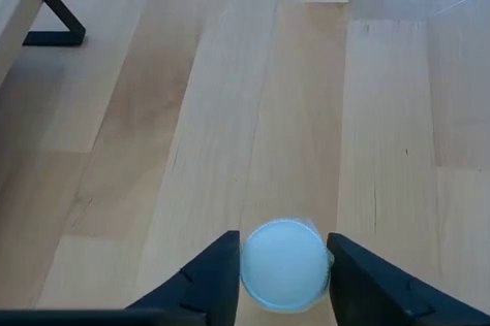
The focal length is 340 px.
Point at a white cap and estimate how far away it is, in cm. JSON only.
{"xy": [285, 262], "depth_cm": 9.7}
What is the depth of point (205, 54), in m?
0.211
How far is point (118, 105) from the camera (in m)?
0.203
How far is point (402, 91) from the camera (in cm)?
18.5
